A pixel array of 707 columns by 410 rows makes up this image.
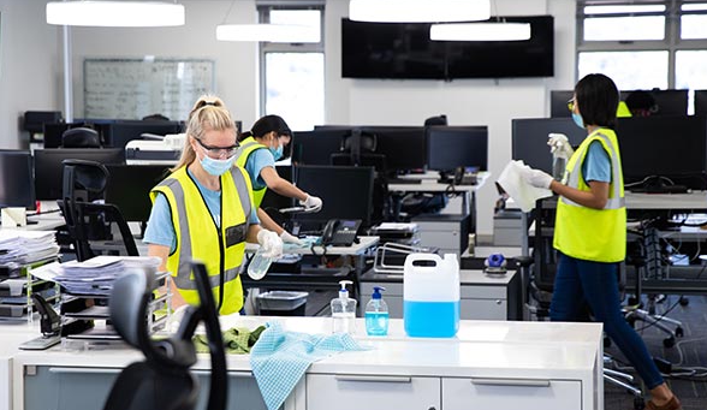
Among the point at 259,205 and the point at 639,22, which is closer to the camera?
the point at 259,205

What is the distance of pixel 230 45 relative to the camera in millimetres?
13057

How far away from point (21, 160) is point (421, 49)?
250 inches

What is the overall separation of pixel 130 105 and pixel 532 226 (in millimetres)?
7284

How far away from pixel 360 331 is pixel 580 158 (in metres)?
1.82

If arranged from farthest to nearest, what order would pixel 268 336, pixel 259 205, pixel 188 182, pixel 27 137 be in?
pixel 27 137
pixel 259 205
pixel 188 182
pixel 268 336

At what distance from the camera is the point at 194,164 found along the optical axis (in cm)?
359

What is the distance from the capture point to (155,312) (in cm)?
320

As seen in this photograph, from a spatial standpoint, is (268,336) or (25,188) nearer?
(268,336)

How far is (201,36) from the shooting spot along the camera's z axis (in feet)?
43.1

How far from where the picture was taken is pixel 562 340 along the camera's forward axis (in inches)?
126

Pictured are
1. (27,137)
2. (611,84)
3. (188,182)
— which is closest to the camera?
(188,182)

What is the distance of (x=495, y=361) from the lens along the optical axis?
2.90m

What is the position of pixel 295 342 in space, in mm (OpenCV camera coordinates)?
(-153, 360, 3014)

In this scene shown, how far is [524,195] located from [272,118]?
1477 mm

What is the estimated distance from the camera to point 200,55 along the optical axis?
13140 mm

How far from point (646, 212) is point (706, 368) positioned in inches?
49.1

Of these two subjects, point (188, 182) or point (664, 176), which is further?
point (664, 176)

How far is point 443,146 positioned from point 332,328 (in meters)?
6.35

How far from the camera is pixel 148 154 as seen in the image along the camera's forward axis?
6950 mm

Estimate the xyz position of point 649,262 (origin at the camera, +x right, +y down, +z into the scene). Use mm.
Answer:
(1766, 344, 6847)

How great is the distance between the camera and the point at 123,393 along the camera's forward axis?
1877 millimetres

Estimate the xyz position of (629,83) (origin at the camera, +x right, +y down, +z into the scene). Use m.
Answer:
(3.06, -1.35, 12.76)
